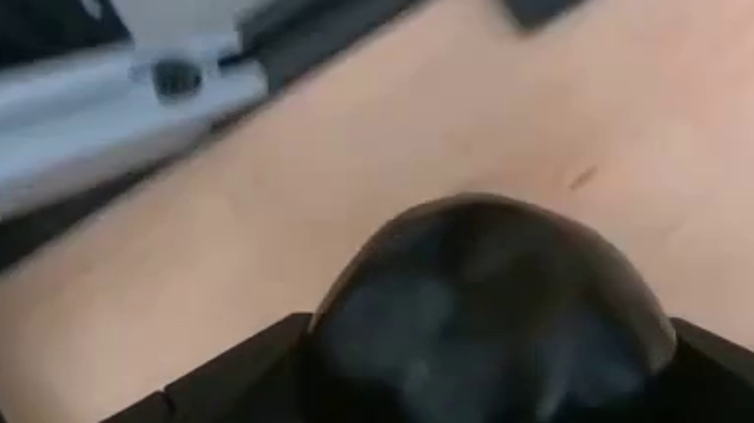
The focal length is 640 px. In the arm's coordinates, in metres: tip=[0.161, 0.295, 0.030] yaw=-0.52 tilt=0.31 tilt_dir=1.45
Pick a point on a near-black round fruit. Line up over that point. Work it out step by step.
Near-black round fruit: pixel (488, 373)
Spot straight below the gripper: (496, 339)
Gap right in the image ≈ 0.000 m
Gap up in the image ≈ 0.004 m
Image right, in the arm's axes = (cos(yaw), sin(yaw)) = (cos(-0.52), sin(-0.52)) = (0.868, -0.497)
Image up, in the arm's axes = (-sin(yaw), cos(yaw)) = (0.497, 0.868)
Move = gap right · image right + gap up · image up = 0.000 · (0.868, -0.497) + 0.004 · (0.497, 0.868) = (0.002, 0.003) m
Target = tip + move = (0.161, 0.295) + (0.002, 0.003) = (0.163, 0.298) m
Length of the move = √(0.002² + 0.003²) = 0.004 m
Already lined up (within 0.02 m)? 0.004 < 0.02, so yes
